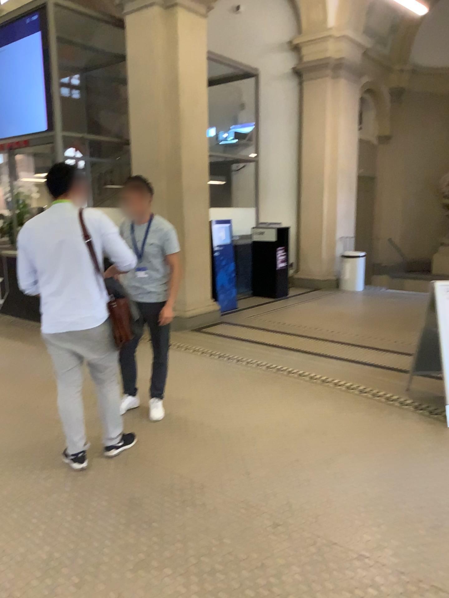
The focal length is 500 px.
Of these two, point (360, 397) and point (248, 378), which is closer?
point (360, 397)

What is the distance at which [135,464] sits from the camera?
3.02m

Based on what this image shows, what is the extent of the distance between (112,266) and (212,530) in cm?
152

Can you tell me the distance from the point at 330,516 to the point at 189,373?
7.86ft

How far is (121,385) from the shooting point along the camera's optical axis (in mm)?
4035

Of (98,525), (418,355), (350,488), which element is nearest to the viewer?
(98,525)

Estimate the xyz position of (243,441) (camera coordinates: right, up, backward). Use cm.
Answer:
(12, -97, -333)

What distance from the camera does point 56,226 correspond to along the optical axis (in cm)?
275

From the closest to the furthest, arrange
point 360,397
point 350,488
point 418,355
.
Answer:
1. point 350,488
2. point 360,397
3. point 418,355

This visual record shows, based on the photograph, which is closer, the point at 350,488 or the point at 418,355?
the point at 350,488

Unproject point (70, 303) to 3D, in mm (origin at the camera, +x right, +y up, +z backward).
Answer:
(-867, -36, -2770)

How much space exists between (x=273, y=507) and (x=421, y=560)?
73cm

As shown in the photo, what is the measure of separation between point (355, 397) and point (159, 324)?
5.69ft

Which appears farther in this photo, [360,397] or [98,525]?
[360,397]

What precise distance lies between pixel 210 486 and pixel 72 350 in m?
1.10

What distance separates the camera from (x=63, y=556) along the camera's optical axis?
7.33 ft

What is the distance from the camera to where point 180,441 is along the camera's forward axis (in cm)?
333

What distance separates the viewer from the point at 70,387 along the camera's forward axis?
9.71 feet

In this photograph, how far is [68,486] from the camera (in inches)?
111

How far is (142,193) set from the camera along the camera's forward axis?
3.43 m

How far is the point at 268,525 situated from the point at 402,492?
80cm

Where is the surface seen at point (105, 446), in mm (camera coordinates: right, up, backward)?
(-755, -937, -3119)

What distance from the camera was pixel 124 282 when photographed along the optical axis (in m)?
3.35
